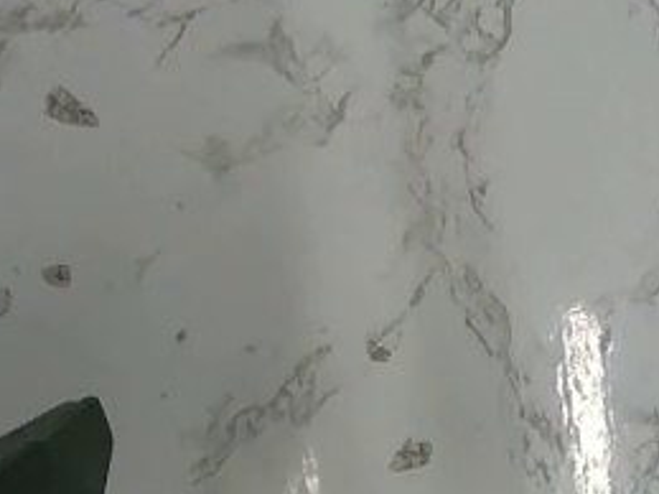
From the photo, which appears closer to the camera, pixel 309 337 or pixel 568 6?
pixel 309 337

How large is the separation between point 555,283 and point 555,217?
0.054 feet

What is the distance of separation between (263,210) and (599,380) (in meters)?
0.095

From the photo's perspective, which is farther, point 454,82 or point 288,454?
point 454,82

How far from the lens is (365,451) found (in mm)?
219

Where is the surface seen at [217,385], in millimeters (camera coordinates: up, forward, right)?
(-29, 209, -23)

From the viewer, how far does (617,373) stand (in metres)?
0.247

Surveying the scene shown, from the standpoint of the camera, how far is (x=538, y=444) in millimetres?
235

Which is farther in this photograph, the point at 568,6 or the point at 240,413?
the point at 568,6

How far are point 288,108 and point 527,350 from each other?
0.081 meters

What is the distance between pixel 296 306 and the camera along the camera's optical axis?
218 millimetres

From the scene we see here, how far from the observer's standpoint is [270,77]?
0.223m

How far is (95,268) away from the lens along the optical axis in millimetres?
204

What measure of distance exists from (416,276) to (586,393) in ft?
0.178

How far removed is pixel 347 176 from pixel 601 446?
0.303 feet

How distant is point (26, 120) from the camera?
203 millimetres

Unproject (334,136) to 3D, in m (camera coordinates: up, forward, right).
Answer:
(0.025, 0.226, 0.001)

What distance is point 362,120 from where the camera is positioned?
0.230 meters

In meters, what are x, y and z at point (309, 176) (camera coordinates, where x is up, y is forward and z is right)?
(0.015, 0.223, -0.004)

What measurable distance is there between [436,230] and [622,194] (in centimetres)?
5.5

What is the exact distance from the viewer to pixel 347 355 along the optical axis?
22.1cm
